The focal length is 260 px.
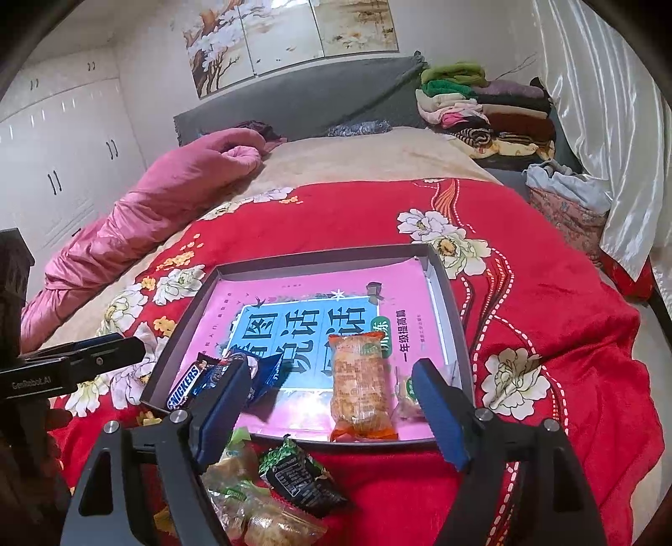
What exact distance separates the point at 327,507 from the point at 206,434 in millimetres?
115

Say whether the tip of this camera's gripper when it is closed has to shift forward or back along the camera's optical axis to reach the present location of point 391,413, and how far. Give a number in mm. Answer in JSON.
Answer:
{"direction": "forward", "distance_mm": 39}

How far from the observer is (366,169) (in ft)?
2.327

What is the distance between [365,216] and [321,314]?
0.765 ft

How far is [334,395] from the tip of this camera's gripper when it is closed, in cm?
6.2

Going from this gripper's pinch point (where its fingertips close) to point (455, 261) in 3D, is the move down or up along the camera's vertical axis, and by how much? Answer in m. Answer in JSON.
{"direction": "up", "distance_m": 0.078}

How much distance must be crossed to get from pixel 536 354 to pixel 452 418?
0.178 m

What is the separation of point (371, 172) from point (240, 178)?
514 mm

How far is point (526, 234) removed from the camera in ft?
1.013

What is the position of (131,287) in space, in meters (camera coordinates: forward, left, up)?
(0.384, 0.387, 0.014)

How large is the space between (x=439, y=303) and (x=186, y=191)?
755 mm

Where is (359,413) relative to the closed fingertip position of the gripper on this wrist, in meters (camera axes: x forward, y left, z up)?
(0.035, -0.017, -0.046)

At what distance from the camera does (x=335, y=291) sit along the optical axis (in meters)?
0.301

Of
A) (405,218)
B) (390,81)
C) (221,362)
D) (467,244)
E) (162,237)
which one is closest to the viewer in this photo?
(221,362)

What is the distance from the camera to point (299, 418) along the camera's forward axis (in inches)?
7.63

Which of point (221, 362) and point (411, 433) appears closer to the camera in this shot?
point (411, 433)

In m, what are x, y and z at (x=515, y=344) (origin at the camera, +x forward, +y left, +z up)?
(0.181, -0.159, -0.044)

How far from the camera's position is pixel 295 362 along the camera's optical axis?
23.7cm

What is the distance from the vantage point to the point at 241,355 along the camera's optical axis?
0.225 m

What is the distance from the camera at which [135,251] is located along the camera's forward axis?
22.49 inches

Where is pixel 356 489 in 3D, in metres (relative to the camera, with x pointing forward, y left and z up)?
(0.145, -0.017, -0.140)

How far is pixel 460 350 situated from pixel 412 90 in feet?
6.539

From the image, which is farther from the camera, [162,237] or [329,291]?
[162,237]

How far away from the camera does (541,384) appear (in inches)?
6.40

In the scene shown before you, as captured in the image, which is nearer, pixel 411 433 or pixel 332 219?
pixel 411 433

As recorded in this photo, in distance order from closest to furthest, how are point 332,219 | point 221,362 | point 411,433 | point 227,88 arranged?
1. point 411,433
2. point 221,362
3. point 332,219
4. point 227,88

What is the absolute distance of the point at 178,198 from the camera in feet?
2.090
